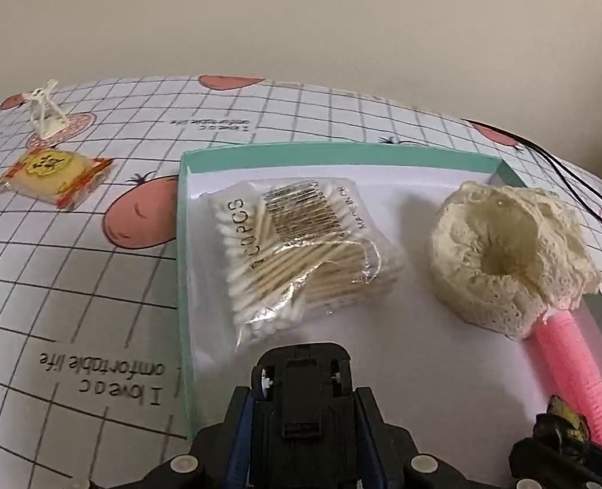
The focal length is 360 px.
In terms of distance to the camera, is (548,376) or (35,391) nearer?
(35,391)

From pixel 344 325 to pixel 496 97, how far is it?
0.397m

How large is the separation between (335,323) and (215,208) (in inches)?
3.05

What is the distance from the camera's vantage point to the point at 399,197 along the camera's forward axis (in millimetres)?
229

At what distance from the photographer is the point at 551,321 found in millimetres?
152

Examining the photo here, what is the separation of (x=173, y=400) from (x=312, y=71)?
0.391 m

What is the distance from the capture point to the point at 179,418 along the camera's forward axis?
125 millimetres

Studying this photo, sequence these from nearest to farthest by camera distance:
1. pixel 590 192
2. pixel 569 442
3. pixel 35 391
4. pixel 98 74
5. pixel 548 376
1. pixel 569 442
2. pixel 35 391
3. pixel 548 376
4. pixel 590 192
5. pixel 98 74

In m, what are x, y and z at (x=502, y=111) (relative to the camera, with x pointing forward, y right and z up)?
(0.395, 0.259, 0.186)

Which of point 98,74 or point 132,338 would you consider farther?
point 98,74

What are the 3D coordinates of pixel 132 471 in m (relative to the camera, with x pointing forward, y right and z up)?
(0.107, -0.066, -0.085)

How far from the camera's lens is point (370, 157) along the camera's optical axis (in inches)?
8.87

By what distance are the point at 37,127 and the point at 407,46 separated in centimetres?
40.0

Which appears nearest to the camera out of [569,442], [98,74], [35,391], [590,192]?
[569,442]

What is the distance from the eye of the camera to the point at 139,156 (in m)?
0.243

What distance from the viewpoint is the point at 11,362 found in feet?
0.415

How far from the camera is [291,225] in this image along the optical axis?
0.157 meters

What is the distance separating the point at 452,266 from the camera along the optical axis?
179 millimetres

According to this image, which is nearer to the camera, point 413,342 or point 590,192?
point 413,342

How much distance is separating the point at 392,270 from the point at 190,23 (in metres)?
0.389

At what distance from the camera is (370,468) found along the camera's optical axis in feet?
0.253

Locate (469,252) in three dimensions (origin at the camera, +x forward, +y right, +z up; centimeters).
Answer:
(18.5, 9.4, -0.1)

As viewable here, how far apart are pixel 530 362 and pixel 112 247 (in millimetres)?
239
